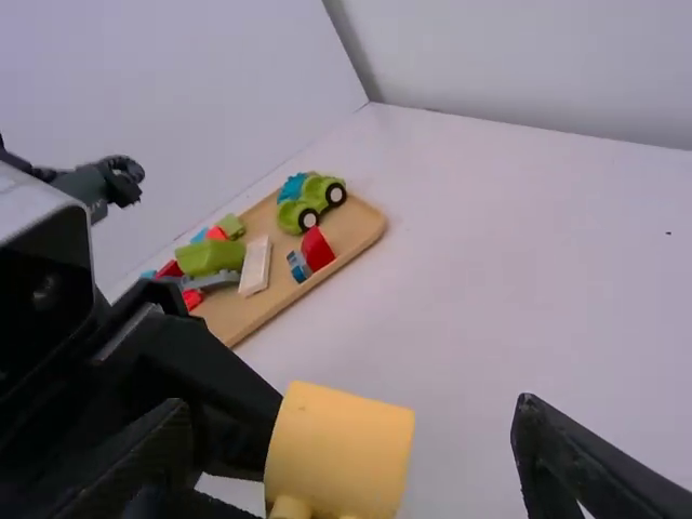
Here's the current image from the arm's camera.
From the end effector fingertips to the block it is 0.7 cm.
